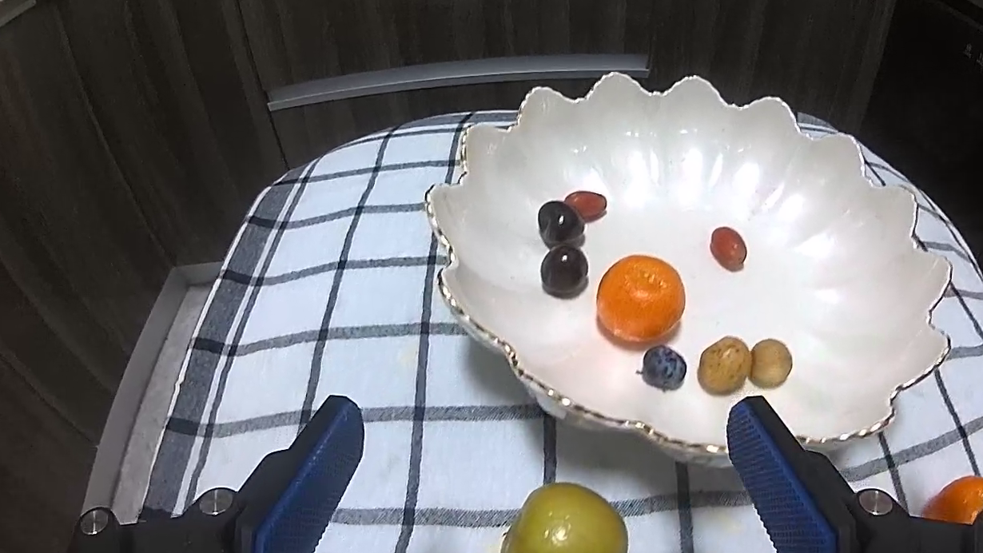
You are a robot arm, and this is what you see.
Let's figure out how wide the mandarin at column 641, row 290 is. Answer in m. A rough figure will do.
0.04
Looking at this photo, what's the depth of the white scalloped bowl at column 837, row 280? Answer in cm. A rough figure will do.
27
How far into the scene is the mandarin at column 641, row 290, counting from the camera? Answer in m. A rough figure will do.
0.23
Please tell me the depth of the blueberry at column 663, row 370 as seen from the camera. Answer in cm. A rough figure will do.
22
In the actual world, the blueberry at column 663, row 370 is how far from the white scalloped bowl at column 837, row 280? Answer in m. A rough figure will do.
0.14
